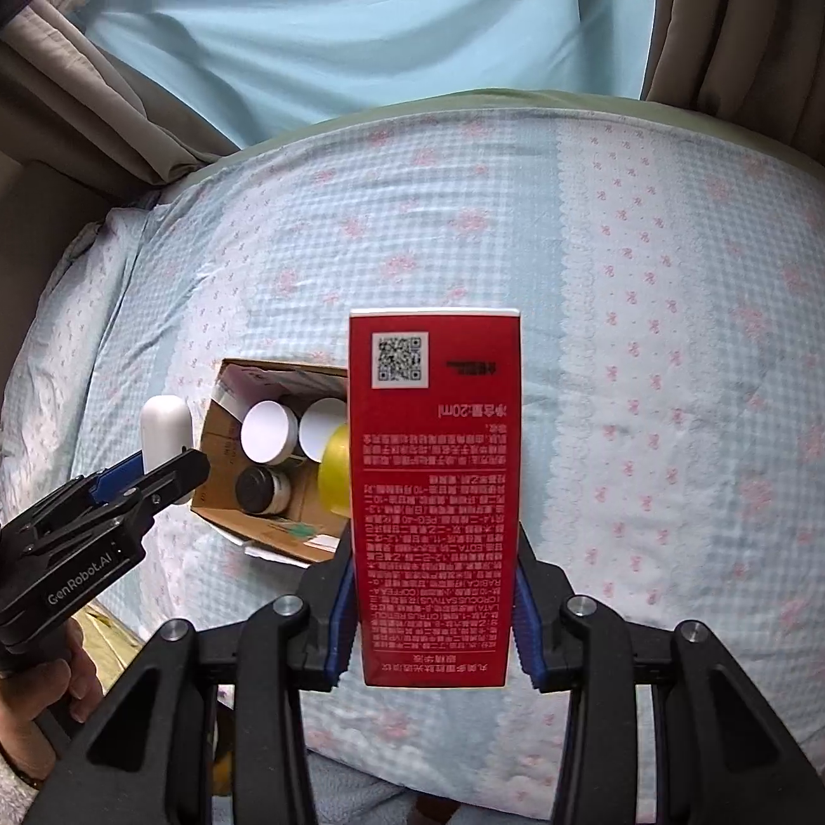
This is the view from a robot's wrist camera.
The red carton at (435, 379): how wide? I'd say 4 cm.
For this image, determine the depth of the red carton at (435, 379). Looks like 9 cm.
